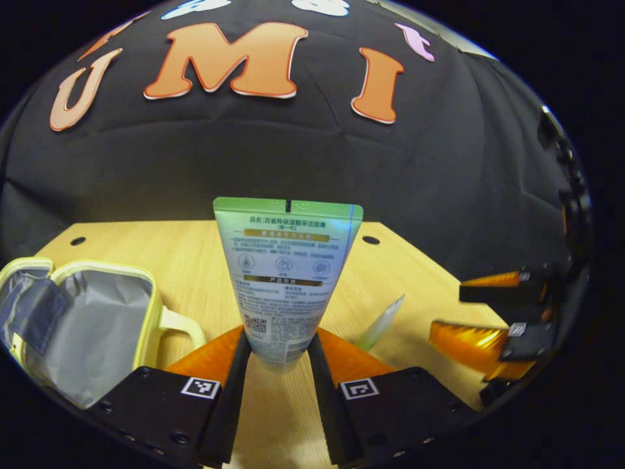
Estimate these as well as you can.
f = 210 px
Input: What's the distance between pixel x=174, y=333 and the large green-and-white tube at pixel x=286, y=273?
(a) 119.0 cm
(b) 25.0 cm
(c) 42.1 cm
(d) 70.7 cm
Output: (b) 25.0 cm
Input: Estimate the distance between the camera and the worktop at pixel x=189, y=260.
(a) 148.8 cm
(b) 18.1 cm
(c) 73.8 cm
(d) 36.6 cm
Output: (d) 36.6 cm
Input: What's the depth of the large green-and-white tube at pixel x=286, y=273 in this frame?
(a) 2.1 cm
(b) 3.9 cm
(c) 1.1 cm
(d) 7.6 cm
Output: (d) 7.6 cm
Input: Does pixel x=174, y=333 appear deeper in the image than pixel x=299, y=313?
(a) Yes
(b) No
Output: (a) Yes
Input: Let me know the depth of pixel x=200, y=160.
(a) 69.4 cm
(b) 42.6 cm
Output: (b) 42.6 cm
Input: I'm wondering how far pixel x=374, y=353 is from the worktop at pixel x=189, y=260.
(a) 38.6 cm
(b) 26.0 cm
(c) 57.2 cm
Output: (a) 38.6 cm
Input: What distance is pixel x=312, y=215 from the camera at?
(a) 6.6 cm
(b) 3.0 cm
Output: (a) 6.6 cm
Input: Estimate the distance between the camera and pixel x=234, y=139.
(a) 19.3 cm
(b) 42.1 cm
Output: (b) 42.1 cm
